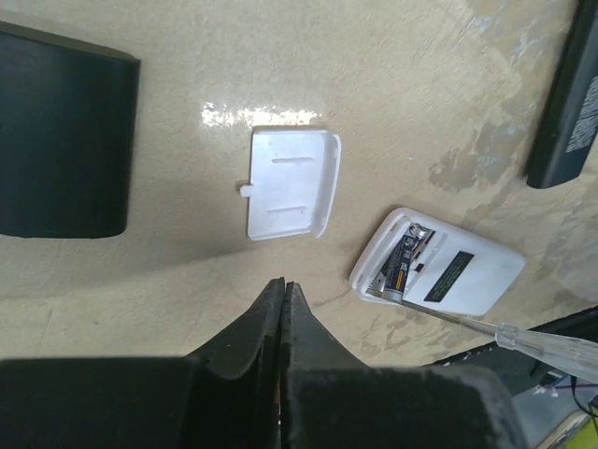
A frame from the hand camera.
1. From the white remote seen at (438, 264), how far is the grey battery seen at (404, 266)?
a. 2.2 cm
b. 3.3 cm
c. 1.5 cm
b.
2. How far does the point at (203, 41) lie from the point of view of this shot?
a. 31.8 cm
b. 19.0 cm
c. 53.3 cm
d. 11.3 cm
d.
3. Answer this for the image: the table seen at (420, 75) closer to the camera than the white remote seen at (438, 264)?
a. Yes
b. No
a.
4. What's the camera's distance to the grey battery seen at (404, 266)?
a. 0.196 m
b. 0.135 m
a.
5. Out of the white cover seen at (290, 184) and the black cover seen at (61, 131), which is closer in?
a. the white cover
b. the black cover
b.
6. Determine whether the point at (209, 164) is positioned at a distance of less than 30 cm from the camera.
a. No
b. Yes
b.
